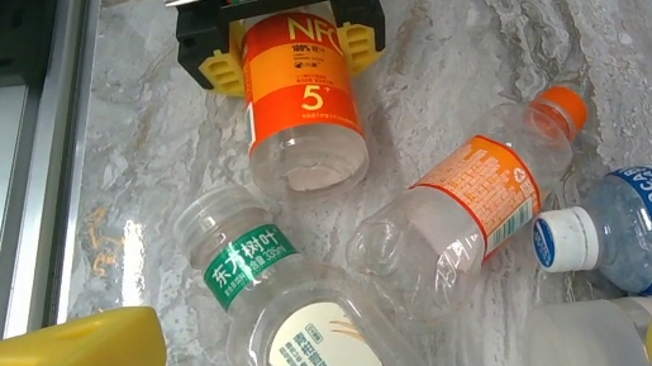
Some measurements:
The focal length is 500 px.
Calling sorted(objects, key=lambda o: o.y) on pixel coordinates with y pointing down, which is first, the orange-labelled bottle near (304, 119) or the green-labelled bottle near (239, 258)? the orange-labelled bottle
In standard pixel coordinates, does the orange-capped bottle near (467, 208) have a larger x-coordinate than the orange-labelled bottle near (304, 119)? yes
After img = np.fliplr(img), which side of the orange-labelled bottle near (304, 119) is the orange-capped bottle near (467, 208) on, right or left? left
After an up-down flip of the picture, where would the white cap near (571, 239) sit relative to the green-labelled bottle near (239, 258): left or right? right
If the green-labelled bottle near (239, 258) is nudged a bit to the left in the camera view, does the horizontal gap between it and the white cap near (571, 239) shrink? no
